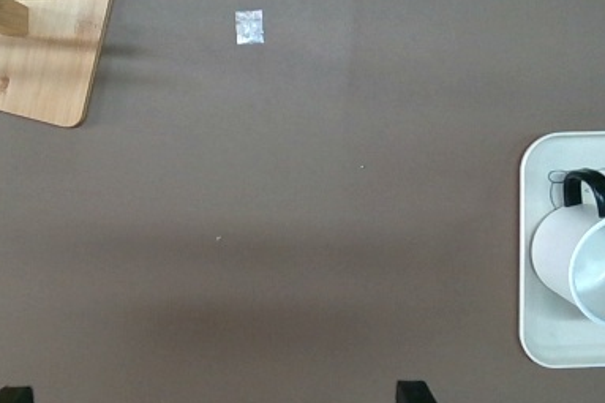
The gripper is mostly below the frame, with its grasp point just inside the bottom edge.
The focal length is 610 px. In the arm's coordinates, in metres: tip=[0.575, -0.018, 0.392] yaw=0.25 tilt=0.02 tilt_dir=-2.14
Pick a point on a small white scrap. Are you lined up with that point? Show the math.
Small white scrap: at (247, 21)
Going straight down, the gripper lands at: (252, 191)
Error right in the image ≈ -0.001 m
Error up in the image ≈ 0.153 m
Image right, in the arm's axes = (cos(yaw), sin(yaw)) = (cos(0.25), sin(0.25)) = (0.969, 0.247)
Image up, in the arm's axes = (-sin(yaw), cos(yaw)) = (-0.247, 0.969)
Move = error right * image right + error up * image up = -0.001 * (0.969, 0.247) + 0.153 * (-0.247, 0.969) = (-0.039, 0.148) m
Target = tip + move = (0.575, -0.018) + (-0.039, 0.148) = (0.536, 0.130) m
Distance to move = sqrt((-0.039)^2 + 0.148^2) = 0.153 m
Lined up (within 0.02 m)? 0.153 >= 0.02, so no
